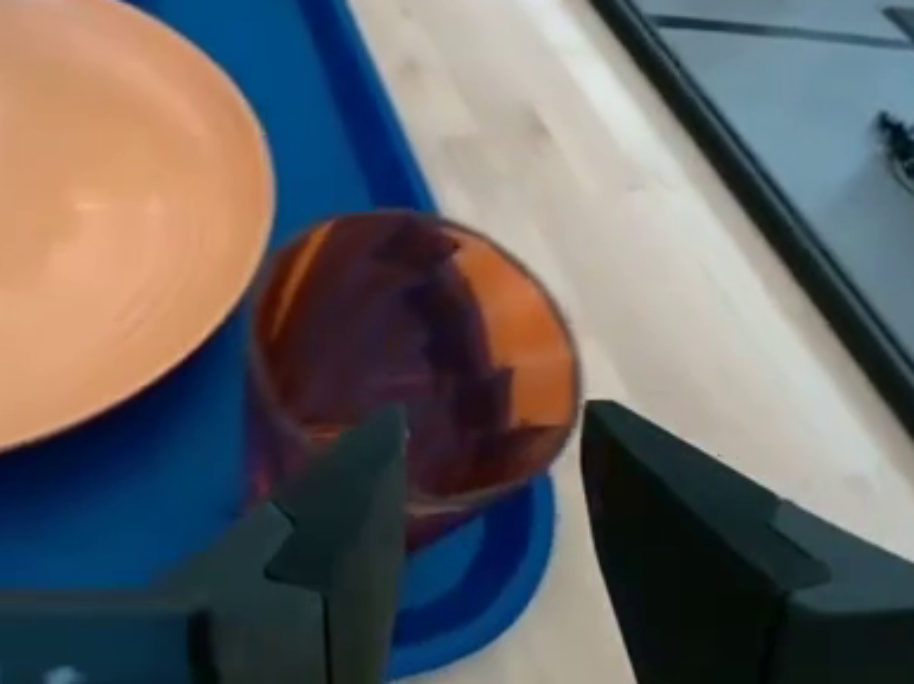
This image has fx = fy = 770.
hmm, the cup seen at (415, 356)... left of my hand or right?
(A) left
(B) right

A

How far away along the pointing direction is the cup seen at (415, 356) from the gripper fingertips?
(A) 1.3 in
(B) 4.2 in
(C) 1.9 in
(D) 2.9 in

B

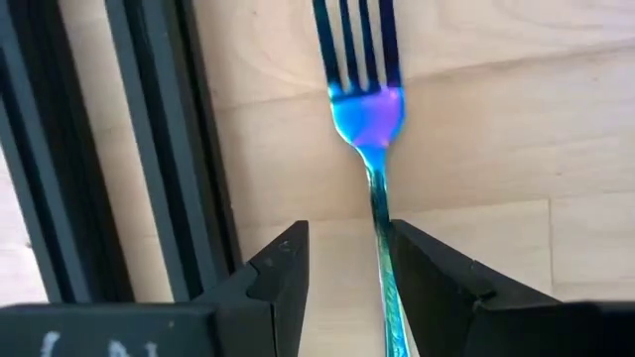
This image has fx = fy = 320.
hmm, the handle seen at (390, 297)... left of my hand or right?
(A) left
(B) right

B

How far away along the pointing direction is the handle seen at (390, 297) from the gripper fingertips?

0.4 in.

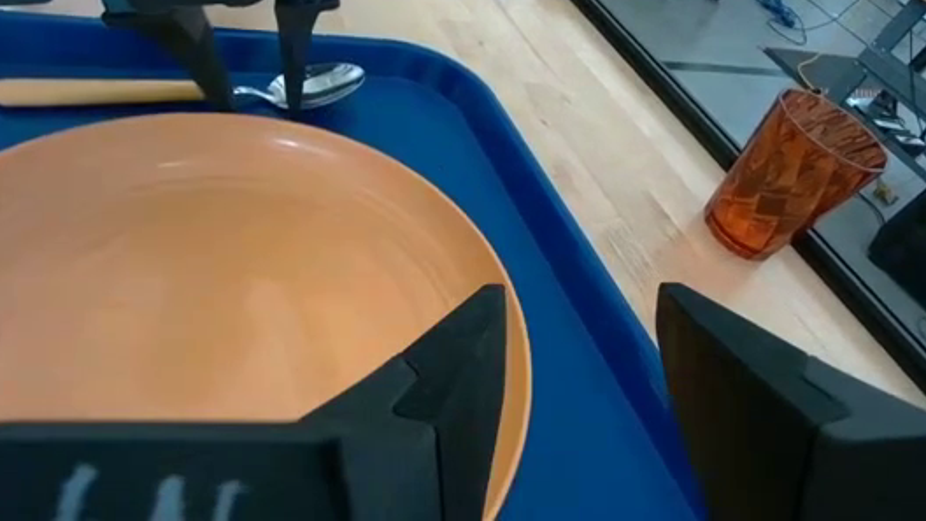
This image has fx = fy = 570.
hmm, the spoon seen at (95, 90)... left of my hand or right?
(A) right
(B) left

B

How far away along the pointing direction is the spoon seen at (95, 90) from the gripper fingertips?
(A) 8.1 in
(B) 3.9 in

A

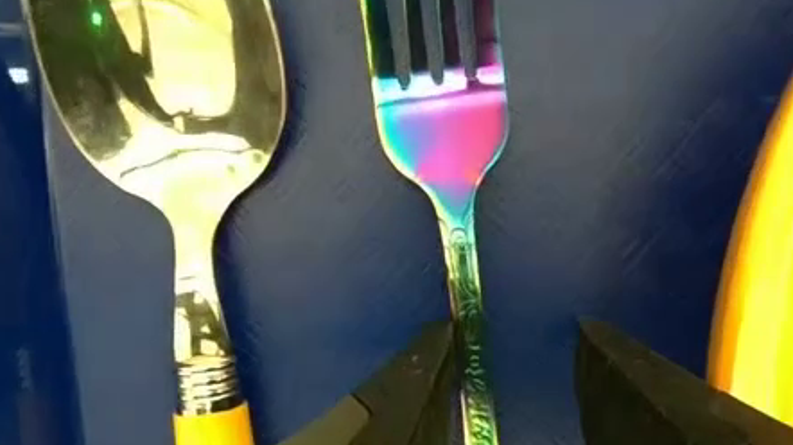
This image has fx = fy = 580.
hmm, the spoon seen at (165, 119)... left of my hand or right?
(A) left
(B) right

A

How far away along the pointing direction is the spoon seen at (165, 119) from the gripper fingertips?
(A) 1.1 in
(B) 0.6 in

B

